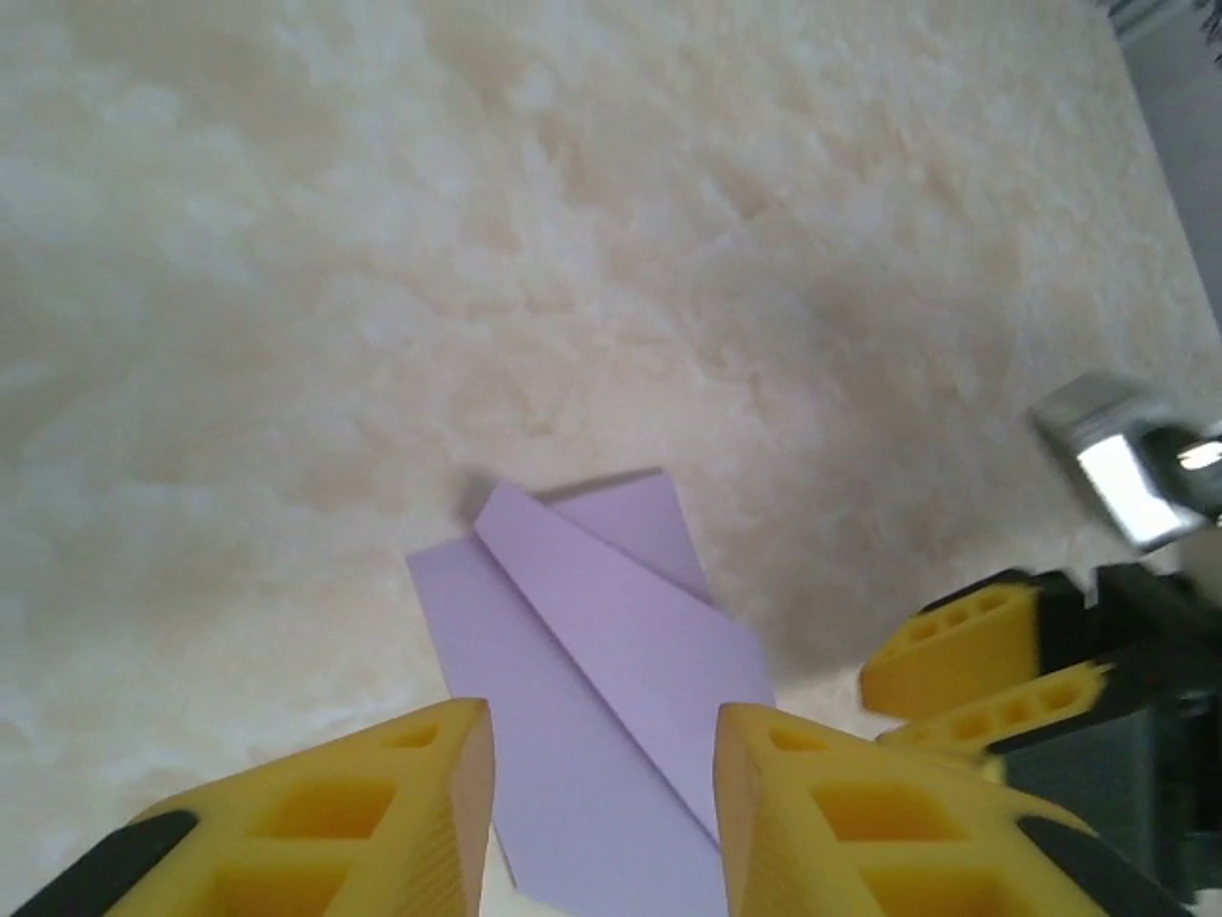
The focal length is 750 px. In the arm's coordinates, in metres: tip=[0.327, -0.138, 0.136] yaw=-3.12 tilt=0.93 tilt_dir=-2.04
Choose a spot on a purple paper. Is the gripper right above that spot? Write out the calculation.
Purple paper: pixel (600, 839)
Spot straight below the gripper: (345, 726)
Offset right in the picture ≈ 0.077 m
Offset up in the picture ≈ -0.032 m
Picture right, in the arm's axes = (cos(yaw), sin(yaw)) = (cos(-3.12), sin(-3.12)) = (-1.000, -0.022)
Picture up, in the arm's axes = (-sin(yaw), cos(yaw)) = (0.022, -1.000)
Move = offset right · picture right + offset up · picture up = 0.077 · (-1.000, -0.022) + (-0.032) · (0.022, -1.000) = (-0.078, 0.030) m
New position = tip + move = (0.327, -0.138) + (-0.078, 0.030) = (0.249, -0.108) m
Distance to move = √((-0.078)² + 0.030²) = 0.084 m
Lined up (within 0.02 m)? 0.084 ≥ 0.02, so no
